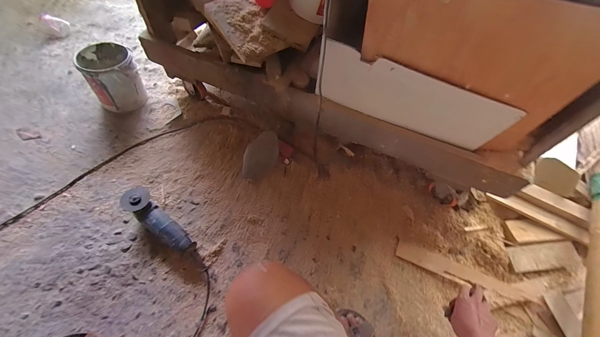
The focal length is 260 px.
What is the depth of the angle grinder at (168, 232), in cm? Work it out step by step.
Edge pixels: (126, 190), (205, 269)
Real size ≈ 32.9 cm
Apparent size = √((205 - 126)² + (269 - 190)²) = 112 px
Depth = focal length · real size / apparent size = 260 · 32.9 / 112 = 76.4 cm
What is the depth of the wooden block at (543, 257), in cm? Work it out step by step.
Edge pixels: (509, 260), (577, 254)
Real size ≈ 20.5 cm
Apparent size = √((577 - 509)² + (260 - 254)²) = 68 px
Depth = focal length · real size / apparent size = 260 · 20.5 / 68 = 78.4 cm
